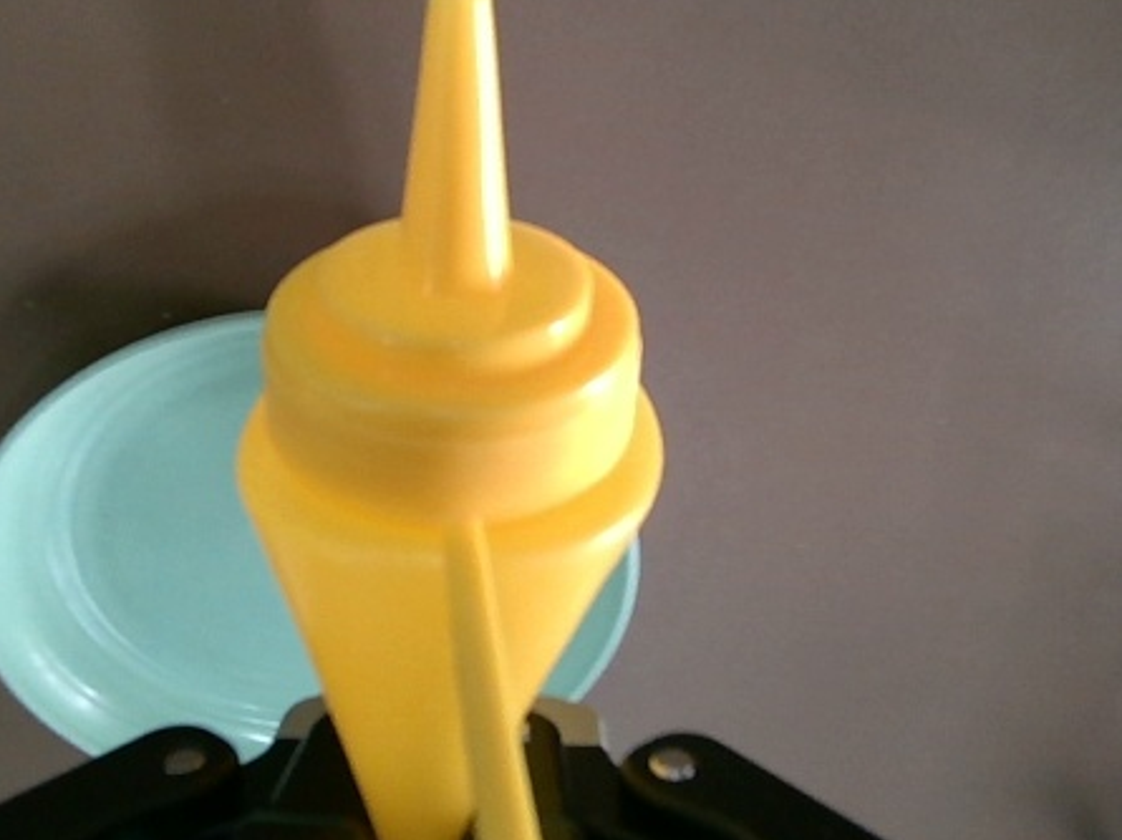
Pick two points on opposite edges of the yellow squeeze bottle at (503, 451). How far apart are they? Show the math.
Physical size ≈ 3.8 cm
Edge pixels: (261, 401), (656, 483)
Size in pixels = √((656 − 261)² + (483 − 401)²) = 403 px
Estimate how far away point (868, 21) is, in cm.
25.9
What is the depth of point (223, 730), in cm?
33.6
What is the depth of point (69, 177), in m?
0.251
